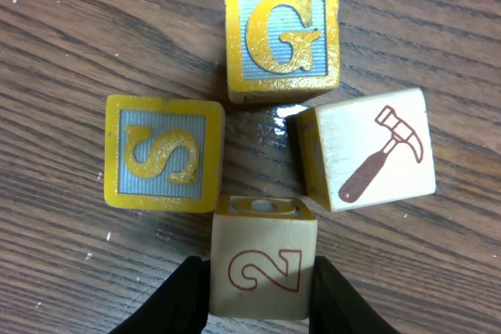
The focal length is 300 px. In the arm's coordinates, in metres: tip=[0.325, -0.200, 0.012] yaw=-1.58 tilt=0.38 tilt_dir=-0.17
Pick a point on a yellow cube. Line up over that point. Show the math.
Yellow cube: pixel (165, 133)
Spot straight below the gripper: (246, 274)
Offset right in the picture ~ -0.022 m
Offset up in the picture ~ 0.044 m
Picture right, in the arm's axes = (cos(yaw), sin(yaw)) = (cos(-1.58), sin(-1.58)) = (-0.009, -1.000)
Picture up, in the arm's axes = (-sin(yaw), cos(yaw)) = (1.000, -0.009)
Move = offset right * picture right + offset up * picture up = -0.022 * (-0.009, -1.000) + 0.044 * (1.000, -0.009) = (0.044, 0.022) m
New position = tip + move = (0.325, -0.200) + (0.044, 0.022) = (0.369, -0.178) m
Length of the move = sqrt(0.044**2 + 0.022**2) = 0.049 m
Lined up already (within 0.02 m)? 0.049 >= 0.02, so no
